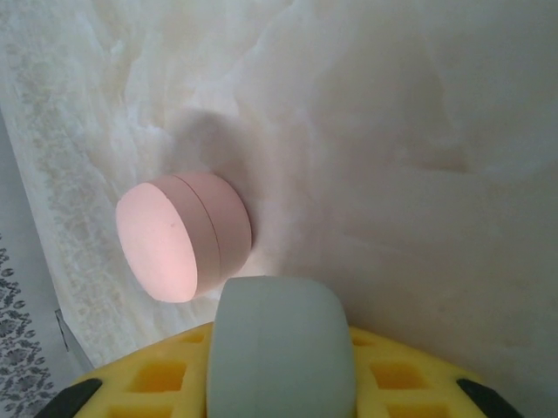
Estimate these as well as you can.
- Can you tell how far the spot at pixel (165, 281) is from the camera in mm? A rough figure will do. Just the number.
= 113
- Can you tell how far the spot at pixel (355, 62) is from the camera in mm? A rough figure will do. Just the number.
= 70
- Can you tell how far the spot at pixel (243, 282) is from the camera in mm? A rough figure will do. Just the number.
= 74
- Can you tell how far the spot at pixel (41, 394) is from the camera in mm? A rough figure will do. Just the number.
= 591
